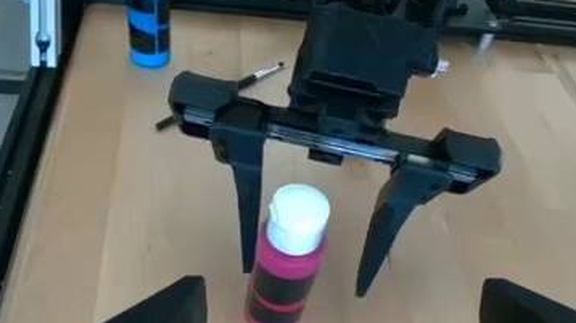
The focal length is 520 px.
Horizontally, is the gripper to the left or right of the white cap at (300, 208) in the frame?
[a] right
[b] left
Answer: a
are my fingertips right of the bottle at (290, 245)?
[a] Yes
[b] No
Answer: a
